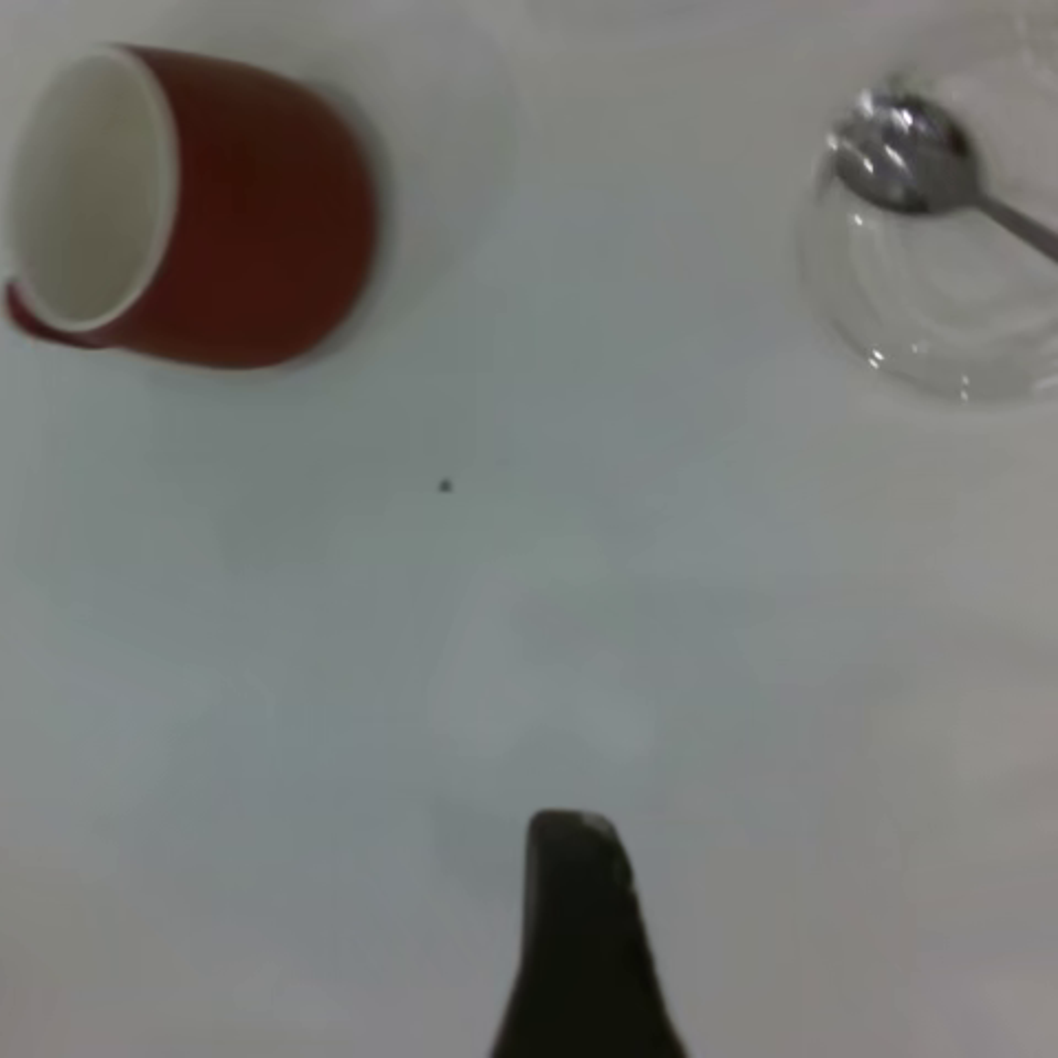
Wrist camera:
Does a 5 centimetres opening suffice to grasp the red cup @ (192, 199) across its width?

nope

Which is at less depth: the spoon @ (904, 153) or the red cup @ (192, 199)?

the spoon

